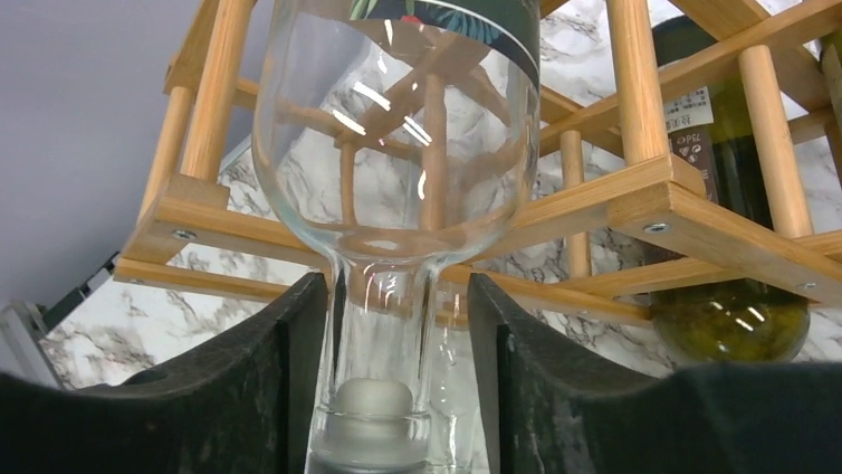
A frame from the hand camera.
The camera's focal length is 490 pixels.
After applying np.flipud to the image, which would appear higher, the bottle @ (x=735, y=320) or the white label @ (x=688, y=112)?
the bottle
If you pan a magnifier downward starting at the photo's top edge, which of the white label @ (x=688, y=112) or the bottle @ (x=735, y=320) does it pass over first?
the white label
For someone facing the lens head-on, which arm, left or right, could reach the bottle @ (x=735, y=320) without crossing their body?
left
